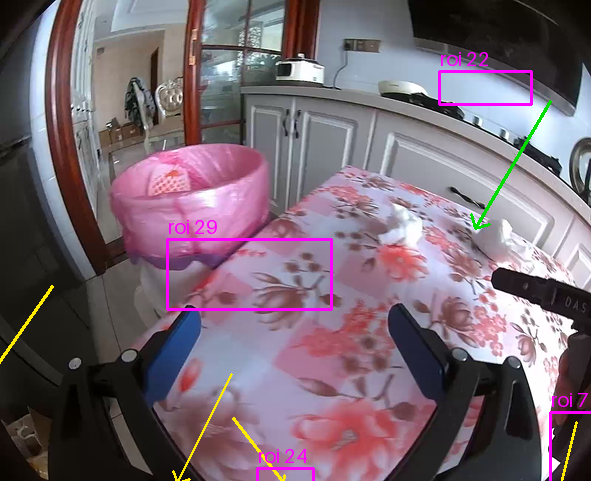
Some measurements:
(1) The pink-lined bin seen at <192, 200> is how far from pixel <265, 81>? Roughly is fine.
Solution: 58 in
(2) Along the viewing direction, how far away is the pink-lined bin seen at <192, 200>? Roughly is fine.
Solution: 8 in
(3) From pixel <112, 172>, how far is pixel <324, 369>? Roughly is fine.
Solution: 131 in
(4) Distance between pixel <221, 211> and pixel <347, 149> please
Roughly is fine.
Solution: 27 in
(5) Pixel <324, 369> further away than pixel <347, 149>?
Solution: No
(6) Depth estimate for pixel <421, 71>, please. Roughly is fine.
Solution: 32 in
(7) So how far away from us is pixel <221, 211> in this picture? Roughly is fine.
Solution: 9 in
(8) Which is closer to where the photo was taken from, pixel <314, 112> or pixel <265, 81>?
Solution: Pixel <314, 112>
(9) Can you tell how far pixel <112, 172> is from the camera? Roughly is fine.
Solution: 85 in
